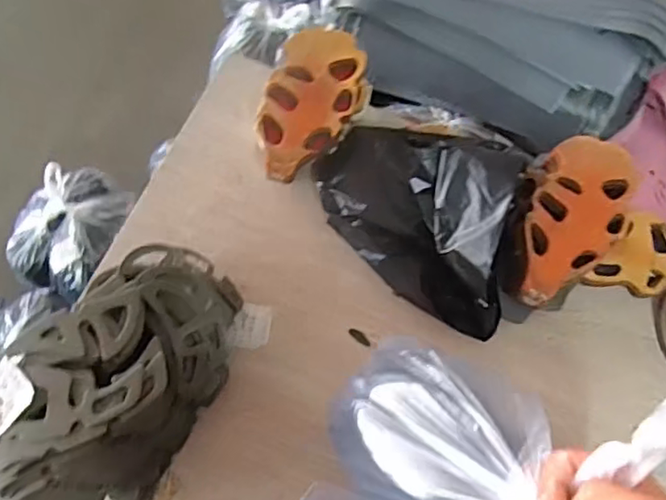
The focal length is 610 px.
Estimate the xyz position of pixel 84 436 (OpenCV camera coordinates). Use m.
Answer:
(-0.201, 0.151, 0.491)

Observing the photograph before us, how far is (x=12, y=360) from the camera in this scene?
516 mm

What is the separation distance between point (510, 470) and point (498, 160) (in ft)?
1.09

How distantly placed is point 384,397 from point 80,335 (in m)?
0.26

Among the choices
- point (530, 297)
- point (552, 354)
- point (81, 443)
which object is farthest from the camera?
point (552, 354)

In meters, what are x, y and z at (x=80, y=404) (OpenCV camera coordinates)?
(-0.207, 0.126, 0.498)

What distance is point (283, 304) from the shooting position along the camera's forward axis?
0.71m

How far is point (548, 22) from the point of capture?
1.20 metres

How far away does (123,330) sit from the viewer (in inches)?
20.40

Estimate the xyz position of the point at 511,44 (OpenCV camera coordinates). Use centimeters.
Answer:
(37.2, -42.7, 126.5)

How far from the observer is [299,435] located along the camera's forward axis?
25.89 inches

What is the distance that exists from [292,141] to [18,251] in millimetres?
813

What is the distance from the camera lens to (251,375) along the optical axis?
0.67m

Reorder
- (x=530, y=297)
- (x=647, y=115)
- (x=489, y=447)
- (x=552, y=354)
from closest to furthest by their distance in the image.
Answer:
(x=489, y=447), (x=530, y=297), (x=552, y=354), (x=647, y=115)

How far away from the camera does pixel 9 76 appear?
5.638 feet

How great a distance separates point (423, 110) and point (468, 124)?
11.1 centimetres

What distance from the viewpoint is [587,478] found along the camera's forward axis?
1.182 feet

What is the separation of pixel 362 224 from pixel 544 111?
0.83 metres

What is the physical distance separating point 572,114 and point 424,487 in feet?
3.66

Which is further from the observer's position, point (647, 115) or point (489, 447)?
point (647, 115)

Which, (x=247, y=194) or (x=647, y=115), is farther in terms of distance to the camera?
(x=647, y=115)

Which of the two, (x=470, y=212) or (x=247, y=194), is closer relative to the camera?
(x=470, y=212)

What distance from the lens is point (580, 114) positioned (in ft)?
4.37
